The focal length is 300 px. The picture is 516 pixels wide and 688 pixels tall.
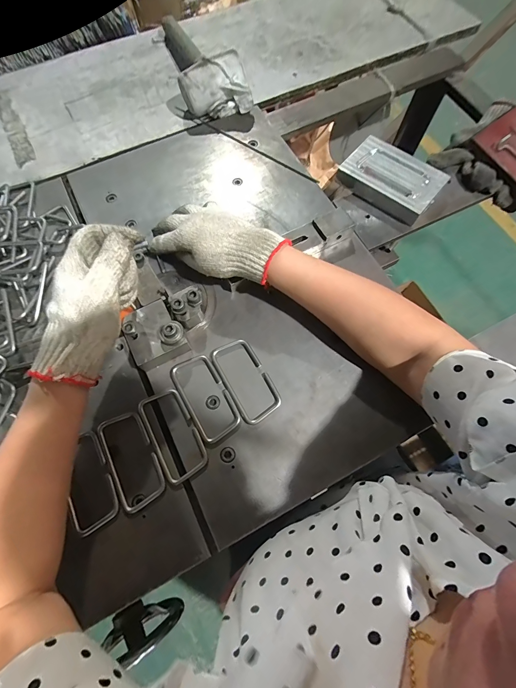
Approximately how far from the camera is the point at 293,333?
1.305 feet

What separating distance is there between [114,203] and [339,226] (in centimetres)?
34.9

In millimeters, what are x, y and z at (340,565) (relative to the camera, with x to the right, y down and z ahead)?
(67, 181, 248)

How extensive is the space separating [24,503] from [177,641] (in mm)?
1058

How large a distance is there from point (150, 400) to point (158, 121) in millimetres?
505

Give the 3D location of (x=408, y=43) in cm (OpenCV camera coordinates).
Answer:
(32.4, -65.0, 65.2)

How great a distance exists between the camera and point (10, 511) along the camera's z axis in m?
0.24

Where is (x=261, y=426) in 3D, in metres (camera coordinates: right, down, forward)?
(0.004, 0.098, 0.358)

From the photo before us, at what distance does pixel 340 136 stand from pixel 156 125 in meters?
0.43

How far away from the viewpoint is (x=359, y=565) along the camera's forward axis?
237 millimetres

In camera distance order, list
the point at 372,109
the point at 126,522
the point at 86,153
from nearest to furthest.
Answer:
the point at 126,522 → the point at 86,153 → the point at 372,109

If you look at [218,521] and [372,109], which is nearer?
[218,521]

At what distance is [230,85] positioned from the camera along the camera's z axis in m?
0.51

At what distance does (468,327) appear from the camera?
151.1cm

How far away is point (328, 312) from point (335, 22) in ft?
2.46

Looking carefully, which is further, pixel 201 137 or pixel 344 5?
pixel 344 5

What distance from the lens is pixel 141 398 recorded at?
1.222 feet

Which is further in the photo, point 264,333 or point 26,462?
point 264,333

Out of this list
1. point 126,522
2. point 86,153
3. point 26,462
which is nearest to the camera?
point 26,462

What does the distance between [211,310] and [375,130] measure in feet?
2.11

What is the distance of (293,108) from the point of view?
57.7cm

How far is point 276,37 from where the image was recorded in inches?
25.20

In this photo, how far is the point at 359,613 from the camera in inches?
7.87
